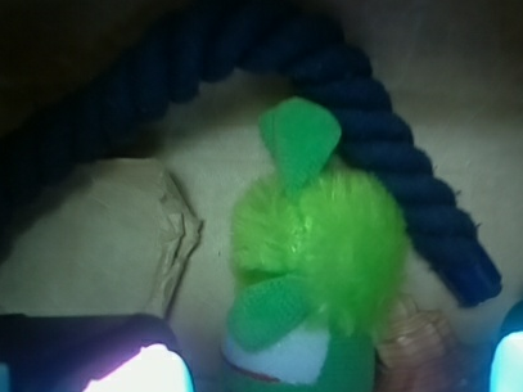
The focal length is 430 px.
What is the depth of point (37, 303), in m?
0.117
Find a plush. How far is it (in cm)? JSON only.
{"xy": [319, 235], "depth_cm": 8.5}
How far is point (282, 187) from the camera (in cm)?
9.2
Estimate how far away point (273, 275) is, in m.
0.083
